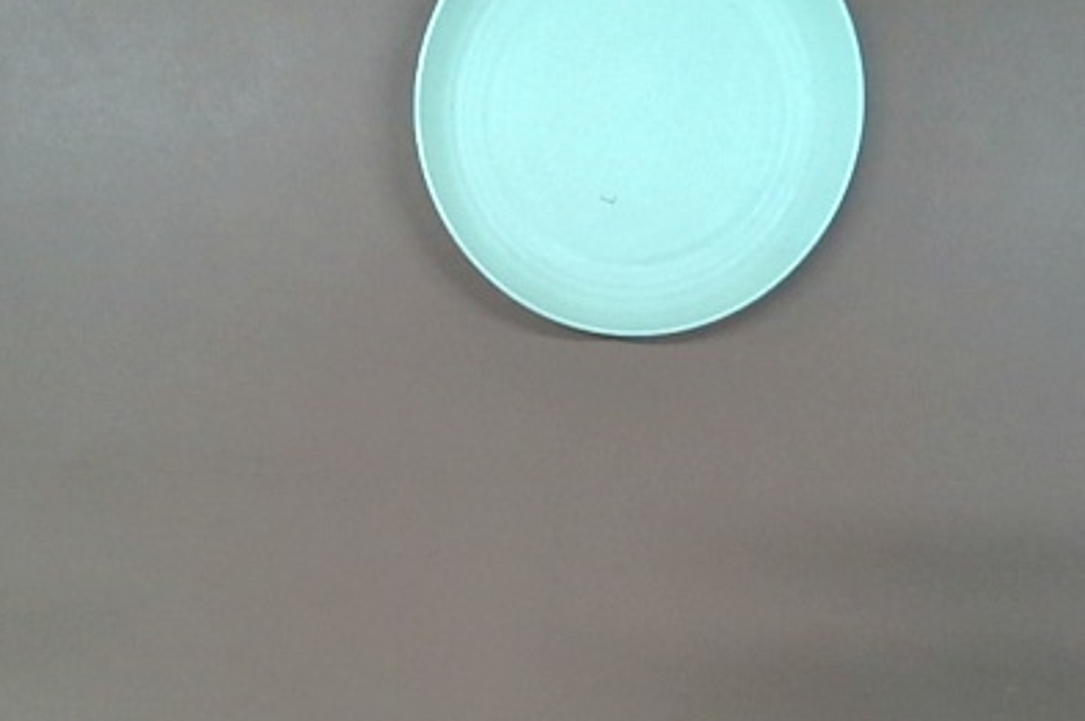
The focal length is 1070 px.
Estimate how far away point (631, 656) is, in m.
0.611
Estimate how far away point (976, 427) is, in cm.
58.0
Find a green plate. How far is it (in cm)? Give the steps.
Position in the image: (637, 83)
Endpoints: (417, 103), (863, 103)
Size in the image = 863 - 417 = 446 px
Physical size ~ 22.6 cm
Depth = focal length * physical size / size in the image = 1070 * 22.6 / 446 = 54.2 cm
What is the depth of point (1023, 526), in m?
0.589
